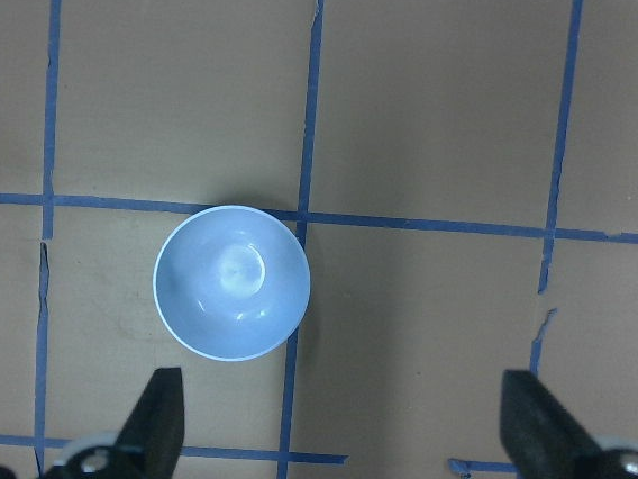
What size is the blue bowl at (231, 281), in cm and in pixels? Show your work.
Actual size ≈ 13.5 cm
Edges: (154, 283), (309, 283)
Apparent size = 309 - 154 = 155 px
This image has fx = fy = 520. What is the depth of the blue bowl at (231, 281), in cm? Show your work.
Distance = focal length × actual size / apparent size = 520 × 13.5 / 155 = 45.3 cm
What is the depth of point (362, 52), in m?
0.487
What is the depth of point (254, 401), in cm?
51.7
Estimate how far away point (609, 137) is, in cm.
49.6
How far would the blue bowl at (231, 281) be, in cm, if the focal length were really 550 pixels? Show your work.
Distance = focal length × actual size / apparent size = 550 × 13.5 / 155 = 47.9 cm
